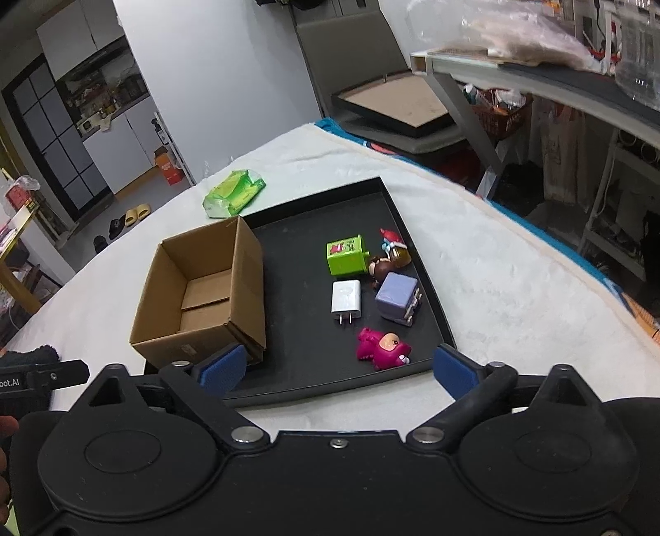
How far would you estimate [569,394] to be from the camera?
0.065 m

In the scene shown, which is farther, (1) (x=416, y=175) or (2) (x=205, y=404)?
(1) (x=416, y=175)

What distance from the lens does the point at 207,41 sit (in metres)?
1.126

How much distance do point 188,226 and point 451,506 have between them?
714 millimetres

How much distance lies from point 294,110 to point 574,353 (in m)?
1.796

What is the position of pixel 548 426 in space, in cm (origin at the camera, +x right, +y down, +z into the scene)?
(4.7, 3.5, 5.0)

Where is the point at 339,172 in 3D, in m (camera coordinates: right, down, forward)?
(0.002, -0.205, 0.616)

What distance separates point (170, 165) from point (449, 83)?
202.9 centimetres

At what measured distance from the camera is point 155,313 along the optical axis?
1.178 ft

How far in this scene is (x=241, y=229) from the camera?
0.392 meters

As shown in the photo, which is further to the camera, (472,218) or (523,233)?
(472,218)

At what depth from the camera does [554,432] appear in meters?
0.048

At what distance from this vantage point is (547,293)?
313 millimetres

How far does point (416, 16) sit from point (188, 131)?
4.664ft

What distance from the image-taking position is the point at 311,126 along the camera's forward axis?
80.8 cm

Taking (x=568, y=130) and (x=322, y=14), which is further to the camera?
(x=322, y=14)

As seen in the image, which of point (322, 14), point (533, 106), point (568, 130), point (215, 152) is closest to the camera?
point (568, 130)

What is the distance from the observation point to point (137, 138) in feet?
6.589

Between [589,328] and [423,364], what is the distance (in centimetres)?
20.9

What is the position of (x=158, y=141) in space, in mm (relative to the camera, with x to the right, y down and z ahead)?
(-1532, -1103, 2122)

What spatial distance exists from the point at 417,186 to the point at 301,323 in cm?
30.1

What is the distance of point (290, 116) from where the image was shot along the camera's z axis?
1.638m

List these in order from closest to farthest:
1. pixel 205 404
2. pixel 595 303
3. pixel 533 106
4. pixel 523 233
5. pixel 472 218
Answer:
1. pixel 205 404
2. pixel 595 303
3. pixel 523 233
4. pixel 472 218
5. pixel 533 106
